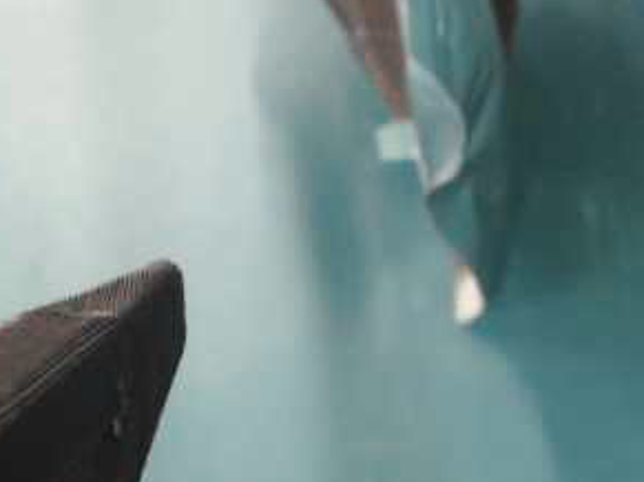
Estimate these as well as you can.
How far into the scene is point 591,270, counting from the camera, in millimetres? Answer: Approx. 408 mm
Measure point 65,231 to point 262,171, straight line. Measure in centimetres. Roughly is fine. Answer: Approx. 6 cm
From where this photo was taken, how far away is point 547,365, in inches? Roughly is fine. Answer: Approx. 16 in
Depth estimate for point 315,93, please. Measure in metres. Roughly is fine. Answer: Approx. 0.44 m
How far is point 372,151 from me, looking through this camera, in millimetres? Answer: Approx. 433 mm
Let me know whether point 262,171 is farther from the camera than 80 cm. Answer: No
